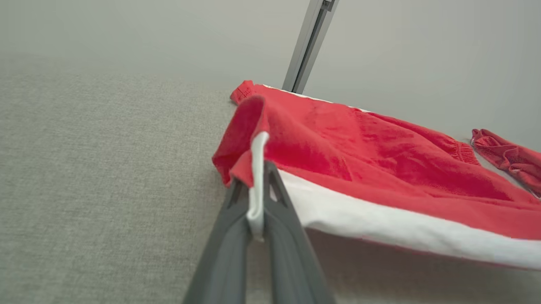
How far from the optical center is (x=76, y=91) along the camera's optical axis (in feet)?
0.848

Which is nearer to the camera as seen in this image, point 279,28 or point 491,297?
point 491,297

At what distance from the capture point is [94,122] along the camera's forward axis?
22.3 centimetres

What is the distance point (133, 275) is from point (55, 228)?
0.186ft

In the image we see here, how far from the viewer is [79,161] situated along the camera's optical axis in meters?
0.184

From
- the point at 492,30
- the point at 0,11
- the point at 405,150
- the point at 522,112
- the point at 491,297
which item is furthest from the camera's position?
the point at 522,112

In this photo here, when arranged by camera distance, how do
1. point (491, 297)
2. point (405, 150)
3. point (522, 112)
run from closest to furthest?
point (491, 297) < point (405, 150) < point (522, 112)

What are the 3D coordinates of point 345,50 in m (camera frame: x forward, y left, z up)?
(0.662, -0.194, 0.264)

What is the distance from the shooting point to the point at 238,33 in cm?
60.1

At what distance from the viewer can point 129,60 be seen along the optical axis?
609 mm

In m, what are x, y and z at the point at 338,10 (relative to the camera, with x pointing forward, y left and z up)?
(0.600, -0.161, 0.336)

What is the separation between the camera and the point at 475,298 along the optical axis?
18.3 cm

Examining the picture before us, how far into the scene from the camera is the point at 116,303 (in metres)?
0.125

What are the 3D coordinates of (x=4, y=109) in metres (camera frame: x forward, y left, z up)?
(0.210, 0.237, 0.038)

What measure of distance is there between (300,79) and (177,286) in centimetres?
63.5

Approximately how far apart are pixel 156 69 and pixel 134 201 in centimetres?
55.4

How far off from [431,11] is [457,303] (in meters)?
0.690

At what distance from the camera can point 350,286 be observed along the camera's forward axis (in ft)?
0.545

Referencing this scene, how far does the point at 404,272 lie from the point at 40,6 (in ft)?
2.620

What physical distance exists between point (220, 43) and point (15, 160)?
0.520 meters

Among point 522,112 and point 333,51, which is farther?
point 522,112

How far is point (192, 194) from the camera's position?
0.186 m

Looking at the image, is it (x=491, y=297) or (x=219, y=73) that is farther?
(x=219, y=73)
